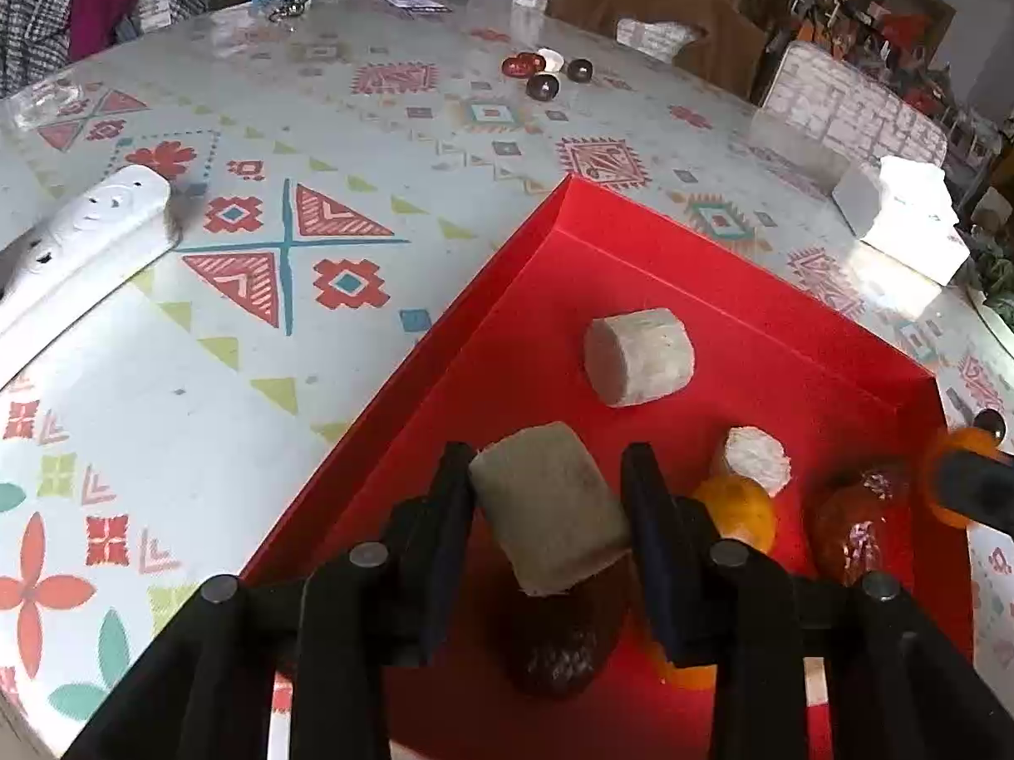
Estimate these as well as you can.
Pushing the white chunk near (637, 357) in a straight line until it touches the white power strip near (115, 229): which way does the white chunk near (637, 357) travel in the camera's view, right or left? Left
Suppose the white chunk near (637, 357) stays put and the white power strip near (115, 229) gets nudged away from it. Seen from the camera, does the white power strip near (115, 229) slide right or left? Left
Moving the red tray near (780, 365) the greatest distance sideways to touch a side border, which border, right or left, would it touch? Left
Assuming the dark round fruit near (544, 87) and the white power strip near (115, 229) were identical in real size, which would cover fewer pixels, the white power strip near (115, 229) or the dark round fruit near (544, 87)? The dark round fruit
